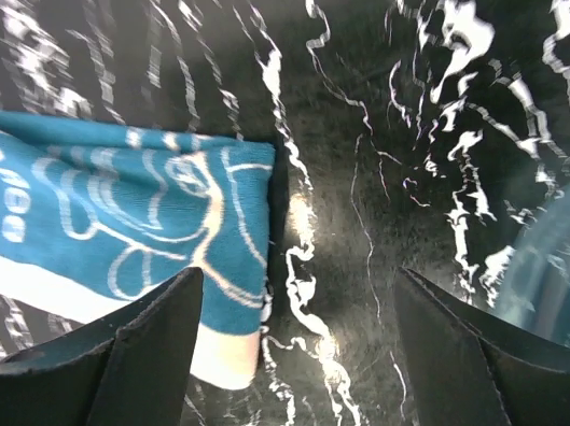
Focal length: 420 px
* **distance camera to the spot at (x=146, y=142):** 33 centimetres
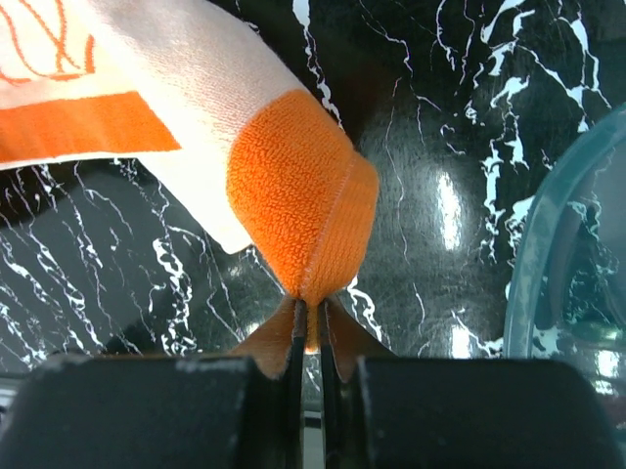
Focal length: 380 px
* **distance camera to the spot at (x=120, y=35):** 18 centimetres
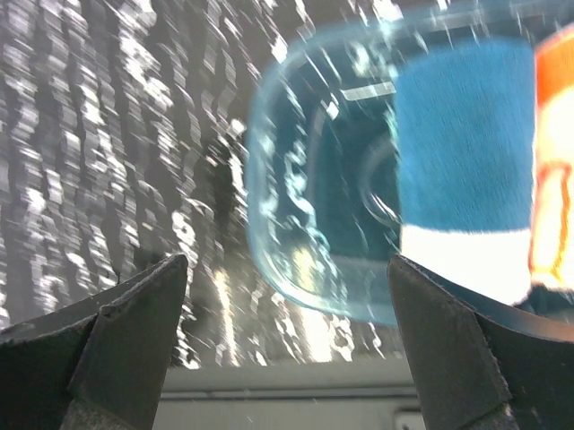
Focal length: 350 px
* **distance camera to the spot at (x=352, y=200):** 38 centimetres
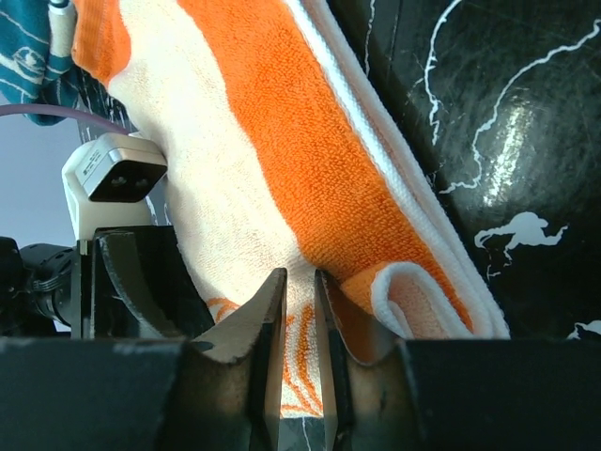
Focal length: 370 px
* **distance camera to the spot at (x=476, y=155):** 10 centimetres
